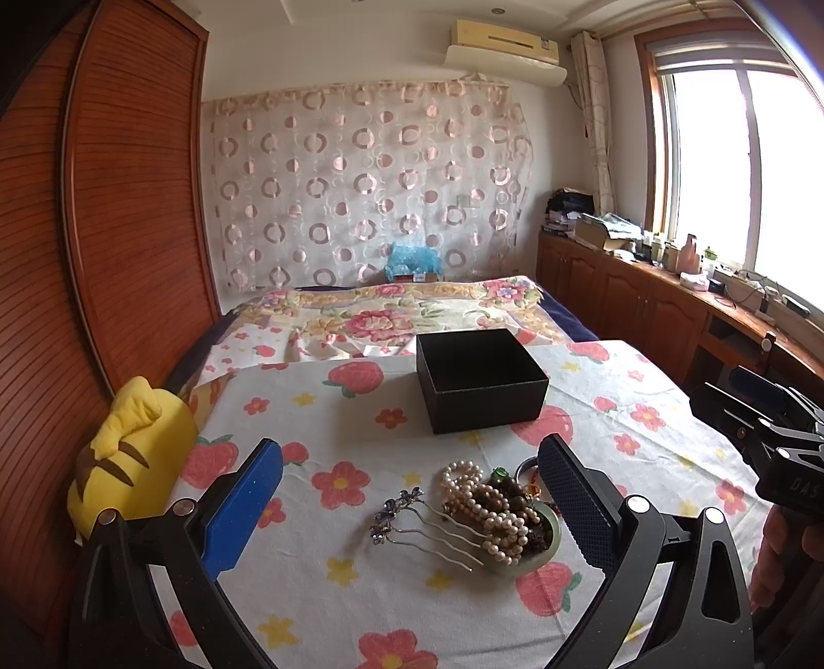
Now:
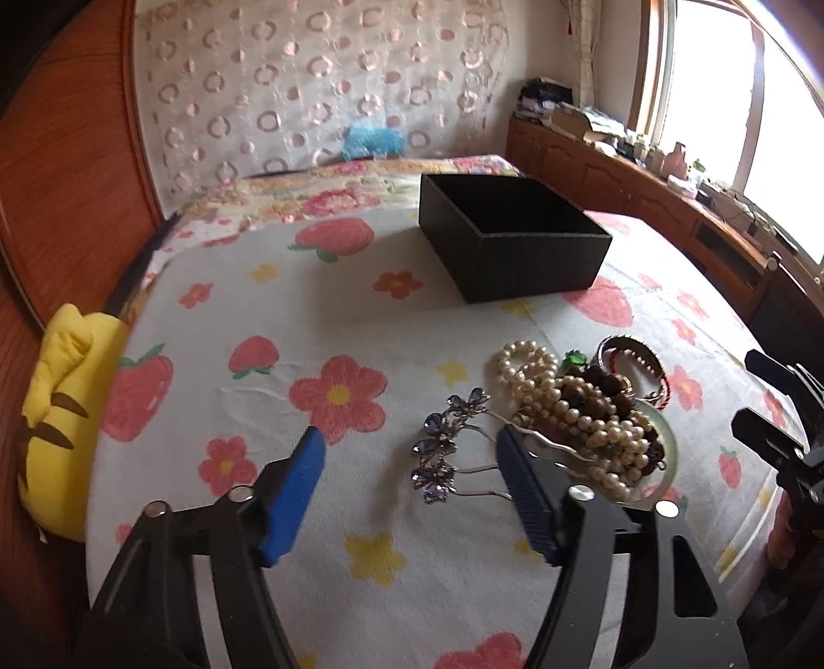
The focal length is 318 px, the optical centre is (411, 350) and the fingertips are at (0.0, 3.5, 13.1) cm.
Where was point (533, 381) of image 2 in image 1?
[458, 486]
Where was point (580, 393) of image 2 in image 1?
[487, 495]
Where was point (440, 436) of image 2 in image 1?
[389, 511]
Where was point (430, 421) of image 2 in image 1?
[387, 503]
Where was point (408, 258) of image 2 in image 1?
[403, 398]
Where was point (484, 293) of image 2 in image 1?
[446, 428]
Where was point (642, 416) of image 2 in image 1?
[532, 512]
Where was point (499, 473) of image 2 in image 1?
[419, 535]
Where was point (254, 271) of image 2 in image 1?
[298, 397]
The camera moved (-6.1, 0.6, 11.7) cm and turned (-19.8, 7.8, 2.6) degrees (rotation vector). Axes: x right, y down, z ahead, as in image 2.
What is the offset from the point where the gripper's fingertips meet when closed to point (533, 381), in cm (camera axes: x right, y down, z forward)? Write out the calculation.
Match in image 1: (458, 486)
Lens distortion: small
Without the rotation = (458, 486) rotated by (19.8, -7.8, -2.6) degrees = (415, 367)
Disparity in x = 415 - 533 = -118 px
Pixels from centre = 415 - 411 = 4 px
Depth = (focal length * move right - pixels from centre * move ahead) / disparity = (318 * (-6.1) - 4 * 11.7) / (-118) = (-1939.8 - 46.8) / (-118) = -1986.6 / (-118) = 16.8 cm
Right of the camera ~ 6.8 cm
Down from the camera ~ 1.8 cm
Offset = (right, down, depth) - fingertips = (6.8, 1.8, 16.8) - (0.0, 3.5, 13.1) = (6.8, -1.7, 3.7) cm
Between the fingers? no
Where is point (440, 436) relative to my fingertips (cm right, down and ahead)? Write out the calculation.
Match in image 1: (389, 511)
Lens distortion: small
Without the rotation = (389, 511) rotated by (19.8, -7.8, -2.6) degrees = (353, 392)
Disparity in x = 353 - 440 = -87 px
Pixels from centre = 353 - 411 = -58 px
Depth = (focal length * move right - pixels from centre * move ahead) / disparity = (318 * (-6.1) - (-58) * 11.7) / (-87) = (-1939.8 - (-678.6)) / (-87) = -1261.2 / (-87) = 14.5 cm
Right of the camera = (x - centre x) * depth / focal length = (440 - 411) * 14.5 / 318 = 1.3 cm
Down from the camera = (y - centre y) * depth / focal length = (436 - 350) * 14.5 / 318 = 3.9 cm
Offset = (right, down, depth) - fingertips = (1.3, 3.9, 14.5) - (0.0, 3.5, 13.1) = (1.3, 0.4, 1.4) cm
Between the fingers? maybe
